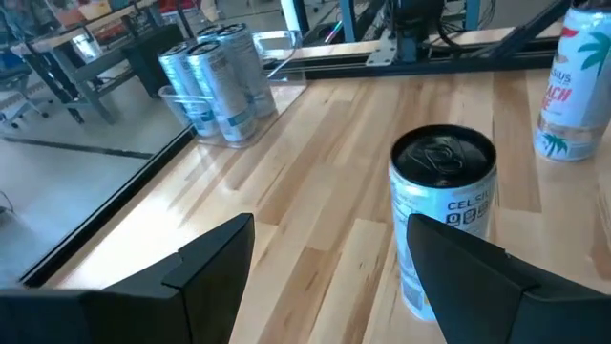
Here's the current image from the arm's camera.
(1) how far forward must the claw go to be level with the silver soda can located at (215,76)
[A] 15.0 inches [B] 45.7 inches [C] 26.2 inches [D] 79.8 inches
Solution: A
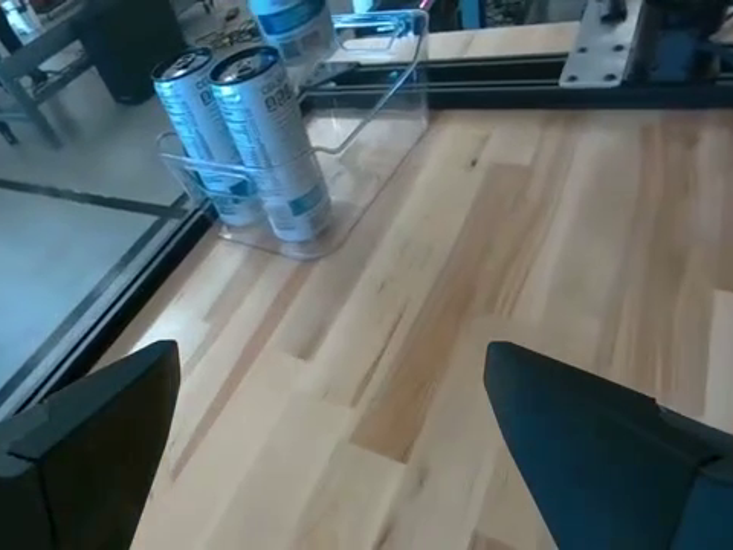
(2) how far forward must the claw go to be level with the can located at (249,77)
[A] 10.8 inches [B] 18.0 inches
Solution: A
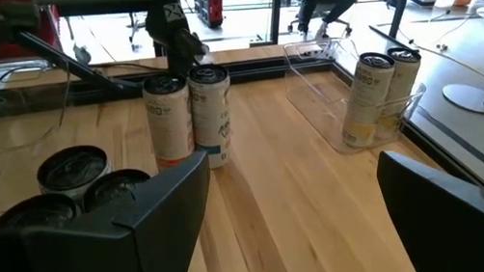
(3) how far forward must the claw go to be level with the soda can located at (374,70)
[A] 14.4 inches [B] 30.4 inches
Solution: A
